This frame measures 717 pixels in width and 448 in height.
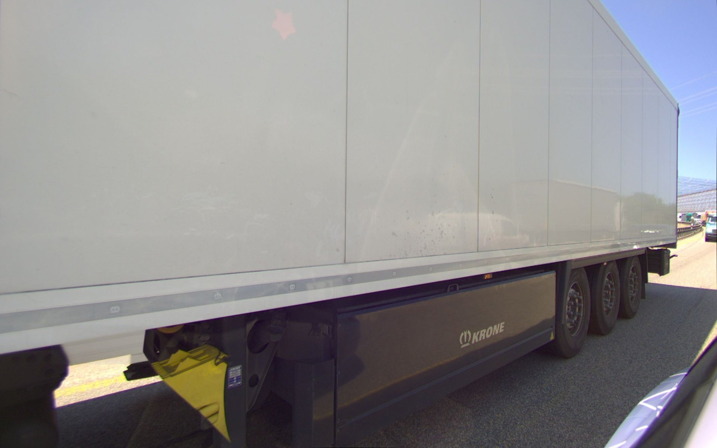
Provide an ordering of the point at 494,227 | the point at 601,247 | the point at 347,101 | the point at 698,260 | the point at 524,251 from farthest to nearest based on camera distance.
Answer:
the point at 698,260, the point at 601,247, the point at 524,251, the point at 494,227, the point at 347,101

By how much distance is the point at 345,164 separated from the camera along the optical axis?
160 centimetres

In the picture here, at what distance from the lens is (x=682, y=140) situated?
312 inches

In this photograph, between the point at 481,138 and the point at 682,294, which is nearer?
the point at 481,138

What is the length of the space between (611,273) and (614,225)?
0.61m

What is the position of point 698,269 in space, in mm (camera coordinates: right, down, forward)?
(10708, 1494, 11518)

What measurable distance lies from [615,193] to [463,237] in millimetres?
3411

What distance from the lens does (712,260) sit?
46.9ft

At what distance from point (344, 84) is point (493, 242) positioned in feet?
5.95

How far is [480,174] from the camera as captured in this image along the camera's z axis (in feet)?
8.58

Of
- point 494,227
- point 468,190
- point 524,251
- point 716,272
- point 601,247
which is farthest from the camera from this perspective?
point 716,272

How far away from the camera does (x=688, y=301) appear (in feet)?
22.8

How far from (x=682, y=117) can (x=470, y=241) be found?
850 centimetres

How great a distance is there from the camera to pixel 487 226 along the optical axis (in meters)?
2.67

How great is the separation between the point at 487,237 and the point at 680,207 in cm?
788

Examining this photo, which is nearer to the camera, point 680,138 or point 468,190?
point 468,190

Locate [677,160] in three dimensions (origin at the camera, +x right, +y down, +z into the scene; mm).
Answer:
(6602, -1168, 7556)

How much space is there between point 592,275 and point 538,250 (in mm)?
2303

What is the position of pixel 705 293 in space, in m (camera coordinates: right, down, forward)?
(7.36, 1.48, 7.76)

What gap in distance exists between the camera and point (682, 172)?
313 inches

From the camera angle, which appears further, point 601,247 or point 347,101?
point 601,247

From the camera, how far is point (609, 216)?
179 inches

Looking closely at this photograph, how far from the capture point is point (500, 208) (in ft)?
9.09
